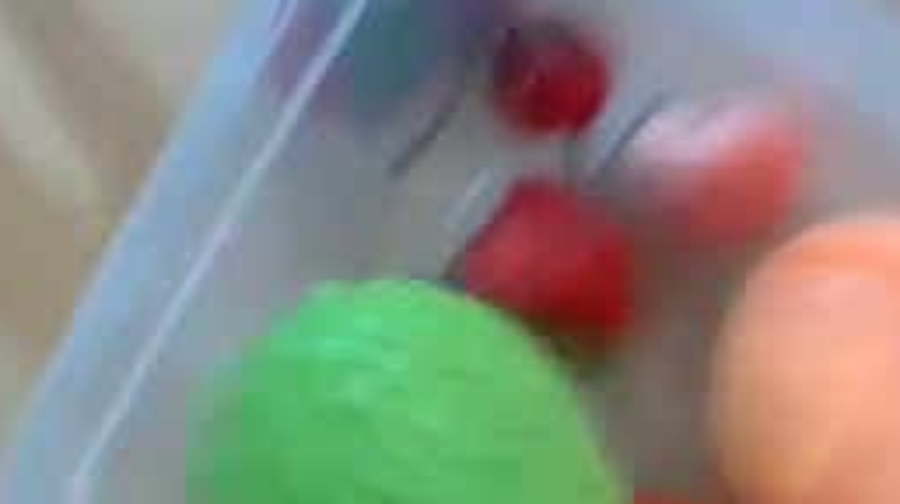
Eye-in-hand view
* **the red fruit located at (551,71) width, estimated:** 2.3 centimetres
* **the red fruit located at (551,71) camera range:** 22.5 centimetres
